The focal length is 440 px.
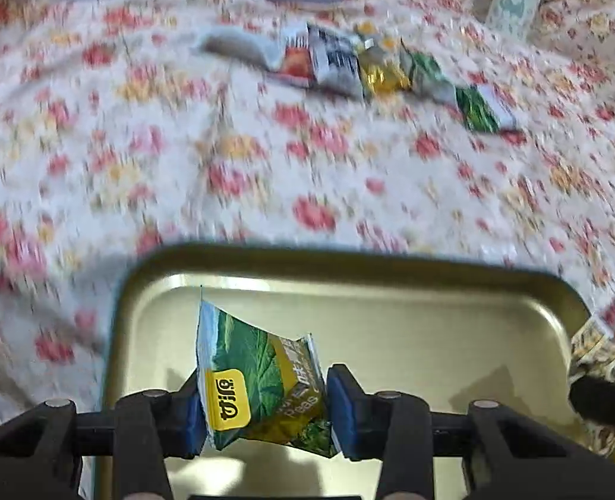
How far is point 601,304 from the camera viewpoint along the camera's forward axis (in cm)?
30.4

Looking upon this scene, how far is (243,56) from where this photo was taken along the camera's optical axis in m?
0.34

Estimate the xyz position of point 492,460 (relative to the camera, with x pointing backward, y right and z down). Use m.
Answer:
(-0.070, 0.035, 0.038)

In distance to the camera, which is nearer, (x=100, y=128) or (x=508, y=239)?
(x=100, y=128)

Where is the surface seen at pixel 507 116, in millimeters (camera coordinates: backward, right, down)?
(-377, 190, -127)

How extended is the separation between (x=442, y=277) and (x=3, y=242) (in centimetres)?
27.4

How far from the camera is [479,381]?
0.848 ft

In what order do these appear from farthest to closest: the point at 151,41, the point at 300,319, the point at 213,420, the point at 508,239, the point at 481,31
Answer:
the point at 481,31 → the point at 151,41 → the point at 508,239 → the point at 300,319 → the point at 213,420

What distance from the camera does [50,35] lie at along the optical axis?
32.2 cm

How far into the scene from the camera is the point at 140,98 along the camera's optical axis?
297mm

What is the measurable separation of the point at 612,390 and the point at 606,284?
0.685ft

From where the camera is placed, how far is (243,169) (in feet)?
0.93

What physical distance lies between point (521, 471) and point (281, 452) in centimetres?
16.6

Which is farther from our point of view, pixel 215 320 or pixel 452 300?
pixel 452 300

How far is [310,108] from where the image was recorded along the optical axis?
331mm

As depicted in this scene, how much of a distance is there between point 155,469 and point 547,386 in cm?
28.6

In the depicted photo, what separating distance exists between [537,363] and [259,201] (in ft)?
0.72

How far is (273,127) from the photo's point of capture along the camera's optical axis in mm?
310

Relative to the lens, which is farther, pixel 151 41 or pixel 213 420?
pixel 151 41

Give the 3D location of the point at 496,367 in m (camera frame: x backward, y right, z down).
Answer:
(-0.266, 0.125, 0.076)

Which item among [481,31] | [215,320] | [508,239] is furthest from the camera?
[481,31]

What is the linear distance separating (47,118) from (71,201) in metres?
0.08

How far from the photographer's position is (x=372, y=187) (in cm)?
29.9
